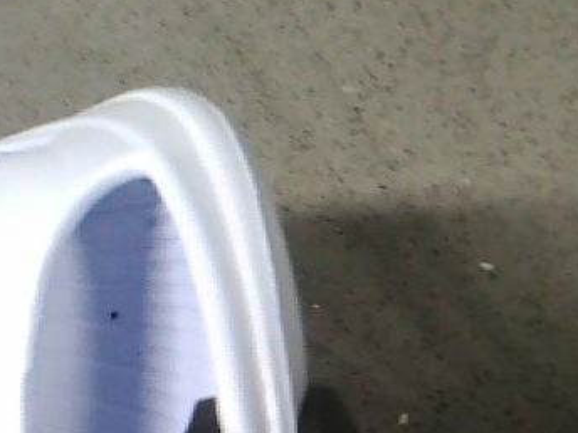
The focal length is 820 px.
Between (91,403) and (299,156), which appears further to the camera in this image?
(299,156)

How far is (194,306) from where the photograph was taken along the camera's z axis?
5.47 inches

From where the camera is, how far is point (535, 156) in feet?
1.014

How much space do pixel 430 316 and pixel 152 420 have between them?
0.173 meters

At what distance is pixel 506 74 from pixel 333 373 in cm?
13.6

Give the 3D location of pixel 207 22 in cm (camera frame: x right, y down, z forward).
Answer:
(-4.1, -9.8, 41.8)

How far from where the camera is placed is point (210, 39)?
41.2 cm

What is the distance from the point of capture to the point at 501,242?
0.300 m

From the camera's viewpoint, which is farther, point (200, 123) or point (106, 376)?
point (106, 376)

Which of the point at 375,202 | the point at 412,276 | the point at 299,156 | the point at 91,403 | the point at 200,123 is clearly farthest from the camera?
the point at 299,156

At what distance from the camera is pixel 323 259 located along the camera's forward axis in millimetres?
328

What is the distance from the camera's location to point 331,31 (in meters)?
0.380

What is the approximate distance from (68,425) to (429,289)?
0.613 feet

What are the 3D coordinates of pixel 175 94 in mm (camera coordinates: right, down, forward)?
(-18, -20, 133)

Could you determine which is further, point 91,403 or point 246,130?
point 246,130

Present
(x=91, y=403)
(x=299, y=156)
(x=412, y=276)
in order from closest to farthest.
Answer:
(x=91, y=403)
(x=412, y=276)
(x=299, y=156)

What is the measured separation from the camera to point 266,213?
0.367 ft

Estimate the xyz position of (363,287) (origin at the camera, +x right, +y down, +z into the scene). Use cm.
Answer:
(2.9, 2.7, 31.5)

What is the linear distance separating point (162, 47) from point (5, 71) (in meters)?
0.109

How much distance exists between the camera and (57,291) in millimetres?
139

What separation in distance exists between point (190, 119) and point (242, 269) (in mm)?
28

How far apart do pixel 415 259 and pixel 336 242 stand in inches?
1.35

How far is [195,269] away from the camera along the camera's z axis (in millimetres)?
108
